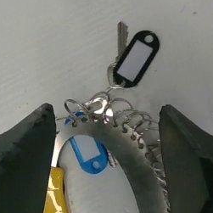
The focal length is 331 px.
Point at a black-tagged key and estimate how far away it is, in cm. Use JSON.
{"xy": [136, 58], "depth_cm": 25.4}
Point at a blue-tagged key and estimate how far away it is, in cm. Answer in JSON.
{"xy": [88, 154], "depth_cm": 24.7}
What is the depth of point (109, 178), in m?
0.24
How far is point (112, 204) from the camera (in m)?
0.24
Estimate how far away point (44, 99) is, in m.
0.26
